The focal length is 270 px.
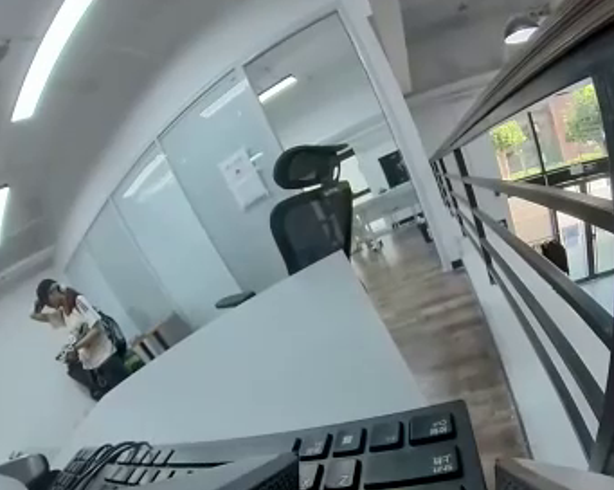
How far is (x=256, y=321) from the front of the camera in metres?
0.510

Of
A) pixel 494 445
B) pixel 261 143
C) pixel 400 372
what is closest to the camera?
pixel 400 372

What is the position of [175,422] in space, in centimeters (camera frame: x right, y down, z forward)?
(-18.1, 20.6, 30.1)

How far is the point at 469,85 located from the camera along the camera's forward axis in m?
3.669

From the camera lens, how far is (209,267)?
2730 mm

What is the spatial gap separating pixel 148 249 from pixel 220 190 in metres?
1.123

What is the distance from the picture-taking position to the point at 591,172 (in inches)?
125.63

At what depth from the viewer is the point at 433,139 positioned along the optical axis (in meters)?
4.069

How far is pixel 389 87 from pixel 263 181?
45.93 inches

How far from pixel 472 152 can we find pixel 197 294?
4103 mm

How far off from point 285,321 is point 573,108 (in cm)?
550.7

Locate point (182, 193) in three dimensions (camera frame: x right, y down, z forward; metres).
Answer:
(-1.122, -0.488, 2.606)

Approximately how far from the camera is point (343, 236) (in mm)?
1232

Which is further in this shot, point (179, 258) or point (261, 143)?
point (179, 258)

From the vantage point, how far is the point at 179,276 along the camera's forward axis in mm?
2885

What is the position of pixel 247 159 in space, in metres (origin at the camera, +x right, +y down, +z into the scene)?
(-0.485, -0.689, 2.344)

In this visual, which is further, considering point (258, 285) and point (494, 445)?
point (258, 285)

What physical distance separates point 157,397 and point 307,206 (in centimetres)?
72.9

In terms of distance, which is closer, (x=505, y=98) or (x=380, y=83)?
(x=505, y=98)

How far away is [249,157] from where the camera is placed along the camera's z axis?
233.5 cm

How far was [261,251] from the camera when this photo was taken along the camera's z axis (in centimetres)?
251.4

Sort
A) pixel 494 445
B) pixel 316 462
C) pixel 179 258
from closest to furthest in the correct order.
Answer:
pixel 316 462 < pixel 494 445 < pixel 179 258

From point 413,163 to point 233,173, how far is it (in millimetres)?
1426
